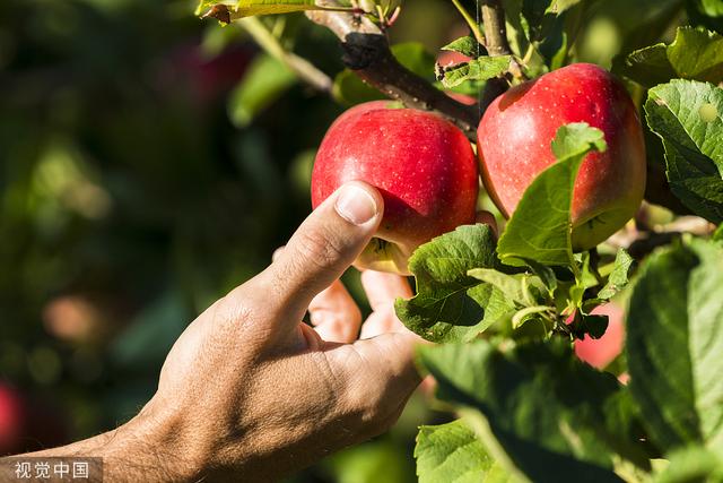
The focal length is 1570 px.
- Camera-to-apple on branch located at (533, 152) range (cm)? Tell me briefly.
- About 67.9 cm from the camera.
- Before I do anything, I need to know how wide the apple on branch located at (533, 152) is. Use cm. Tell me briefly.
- Looks like 7.5 cm.
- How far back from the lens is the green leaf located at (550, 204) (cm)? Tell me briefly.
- The green leaf located at (550, 204) sits about 60.9 cm away.
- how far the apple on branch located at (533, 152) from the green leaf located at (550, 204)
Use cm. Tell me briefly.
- That's roughly 7.4 cm.
